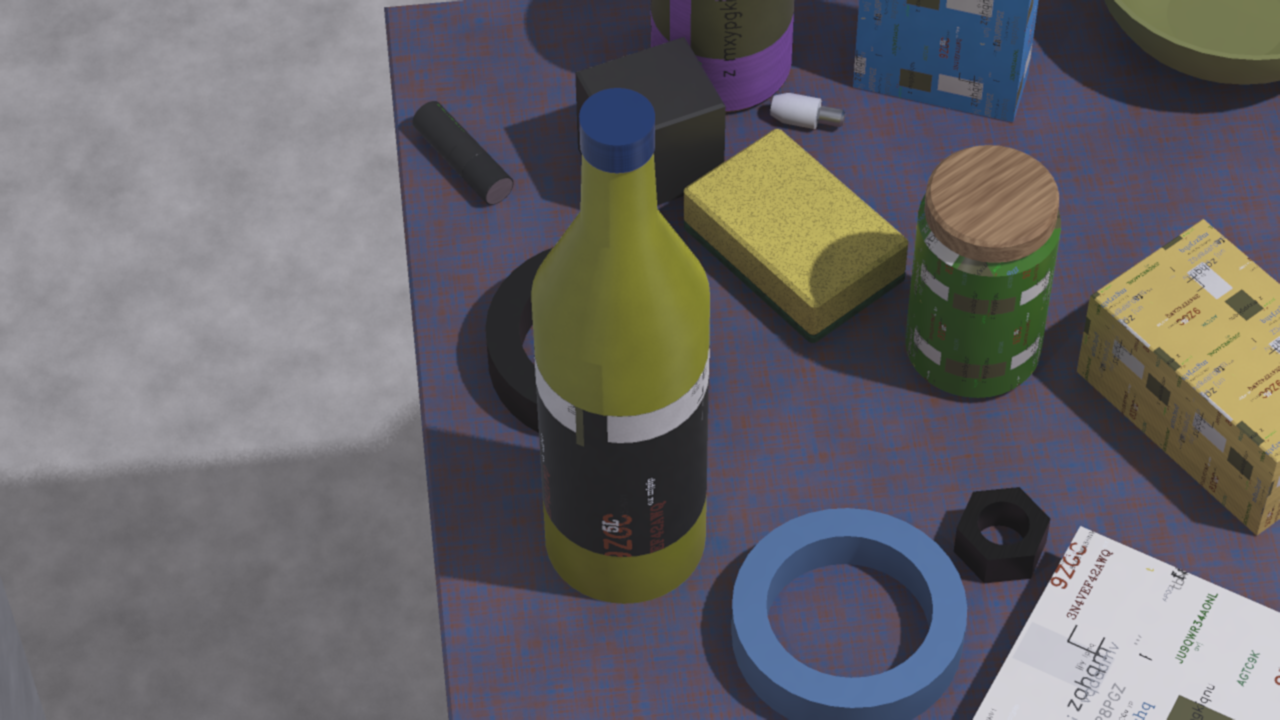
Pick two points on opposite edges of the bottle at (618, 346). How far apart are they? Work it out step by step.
Real size ≈ 7.4 cm
Edge pixels: (534, 346), (708, 346)
Size in pixels = 708 - 534 = 174 px
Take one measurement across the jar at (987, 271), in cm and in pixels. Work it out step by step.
Real size ≈ 6.5 cm
Edge pixels: (913, 262), (1052, 280)
Size in pixels = √((1052 - 913)² + (280 - 262)²) = 140 px
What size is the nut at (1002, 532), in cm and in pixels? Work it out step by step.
Real size ≈ 4.7 cm
Edge pixels: (982, 580), (1021, 489)
Size in pixels = √((1021 - 982)² + (580 - 489)²) = 99 px
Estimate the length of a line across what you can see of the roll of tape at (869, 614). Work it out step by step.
Real size ≈ 10.6 cm
Edge pixels: (732, 614), (966, 614)
Size in pixels = 966 - 732 = 234 px
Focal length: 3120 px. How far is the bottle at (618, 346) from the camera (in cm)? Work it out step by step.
Depth = focal length × real size / size in pixels = 3120 × 7.4 / 174 = 132.7 cm
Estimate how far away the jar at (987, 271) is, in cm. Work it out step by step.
Depth = focal length × real size / size in pixels = 3120 × 6.5 / 140 = 144.9 cm
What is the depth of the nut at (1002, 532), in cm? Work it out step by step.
Depth = focal length × real size / size in pixels = 3120 × 4.7 / 99 = 148.1 cm
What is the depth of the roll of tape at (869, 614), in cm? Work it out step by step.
Depth = focal length × real size / size in pixels = 3120 × 10.6 / 234 = 141.3 cm
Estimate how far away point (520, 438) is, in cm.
151.0
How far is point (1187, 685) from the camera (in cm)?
139.5
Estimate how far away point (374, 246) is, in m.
2.703
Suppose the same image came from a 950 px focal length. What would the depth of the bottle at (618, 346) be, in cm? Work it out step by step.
Depth = focal length × real size / size in pixels = 950 × 7.4 / 174 = 40.4 cm
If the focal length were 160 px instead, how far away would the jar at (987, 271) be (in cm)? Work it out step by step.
Depth = focal length × real size / size in pixels = 160 × 6.5 / 140 = 7.4 cm
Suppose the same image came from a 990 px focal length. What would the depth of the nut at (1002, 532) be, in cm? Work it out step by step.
Depth = focal length × real size / size in pixels = 990 × 4.7 / 99 = 47.0 cm
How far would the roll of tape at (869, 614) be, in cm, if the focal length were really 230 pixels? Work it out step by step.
Depth = focal length × real size / size in pixels = 230 × 10.6 / 234 = 10.4 cm
